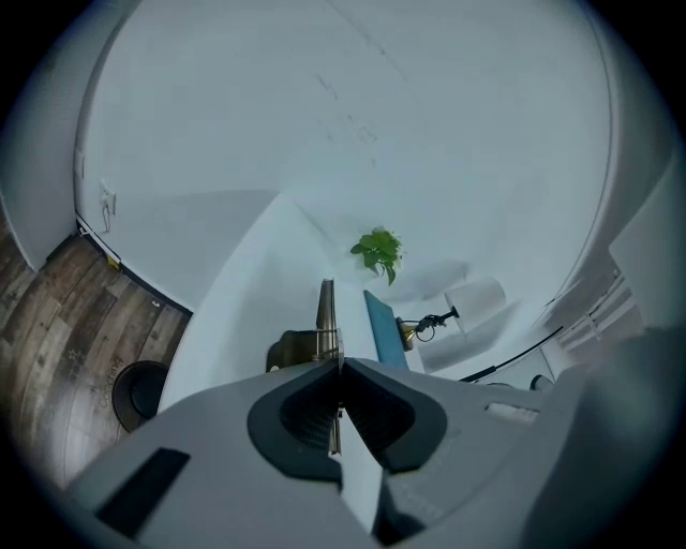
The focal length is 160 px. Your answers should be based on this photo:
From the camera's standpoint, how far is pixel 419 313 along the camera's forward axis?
64.9 centimetres

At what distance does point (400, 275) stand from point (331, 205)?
30.2cm

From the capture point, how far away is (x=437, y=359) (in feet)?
3.795

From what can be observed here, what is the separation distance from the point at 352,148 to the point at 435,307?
647mm

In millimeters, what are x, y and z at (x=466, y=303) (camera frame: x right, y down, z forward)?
(387, 94, 432)

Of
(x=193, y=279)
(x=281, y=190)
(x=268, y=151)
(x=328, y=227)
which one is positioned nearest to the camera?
(x=268, y=151)

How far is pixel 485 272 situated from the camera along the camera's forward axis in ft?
1.702

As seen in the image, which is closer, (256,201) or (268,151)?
(268,151)

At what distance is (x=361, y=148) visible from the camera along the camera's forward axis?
0.843 ft

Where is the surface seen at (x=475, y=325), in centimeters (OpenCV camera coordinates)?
(41.1, 16.0, 41.0)

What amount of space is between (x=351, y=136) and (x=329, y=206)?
0.144m

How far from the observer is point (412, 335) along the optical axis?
53.2 centimetres

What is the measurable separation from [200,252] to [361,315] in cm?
47.3

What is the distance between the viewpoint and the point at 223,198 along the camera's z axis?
0.954 feet

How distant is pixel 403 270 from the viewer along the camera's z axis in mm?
483

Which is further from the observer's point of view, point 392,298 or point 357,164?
point 392,298

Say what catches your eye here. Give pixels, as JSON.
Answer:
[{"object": "dark back stand", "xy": [288, 349]}]

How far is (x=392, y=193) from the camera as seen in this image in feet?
1.053
